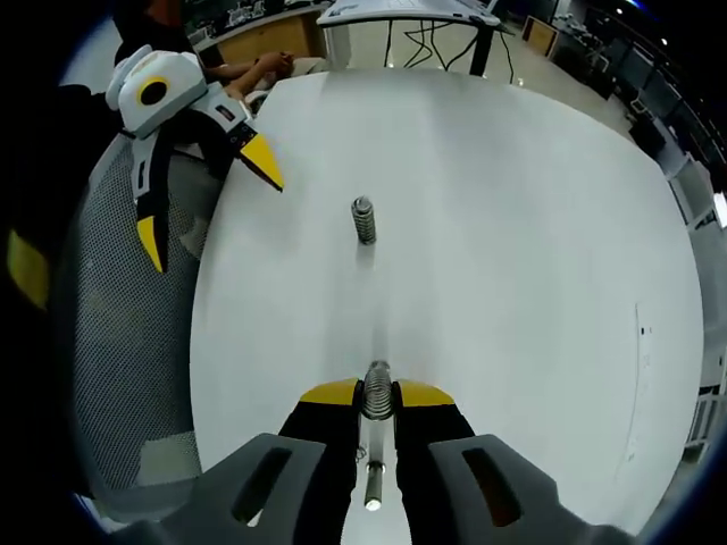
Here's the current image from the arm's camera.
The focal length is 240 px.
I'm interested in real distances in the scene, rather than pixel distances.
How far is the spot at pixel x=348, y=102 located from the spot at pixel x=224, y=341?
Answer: Close to 35.1 cm.
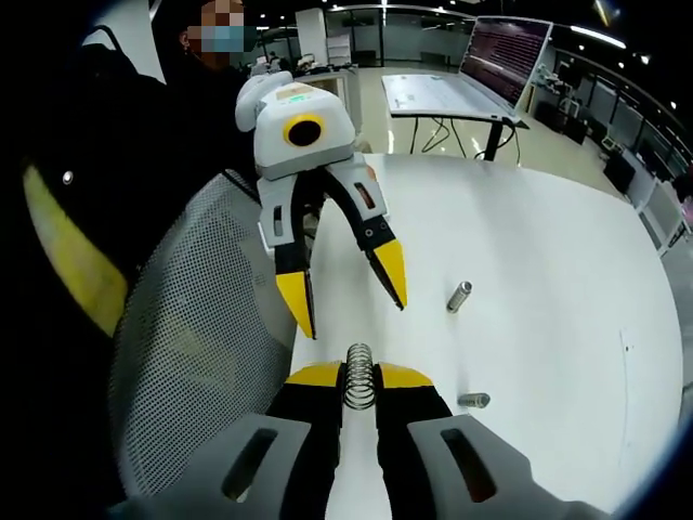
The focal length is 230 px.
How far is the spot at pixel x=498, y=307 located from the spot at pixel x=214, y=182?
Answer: Close to 37.9 cm.
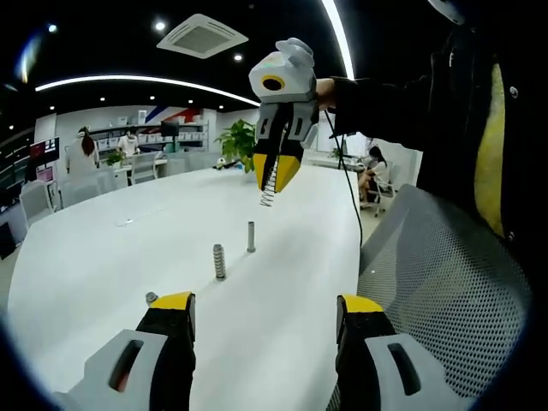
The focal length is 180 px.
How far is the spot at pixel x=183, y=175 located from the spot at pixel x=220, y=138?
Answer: Close to 50.4 cm.
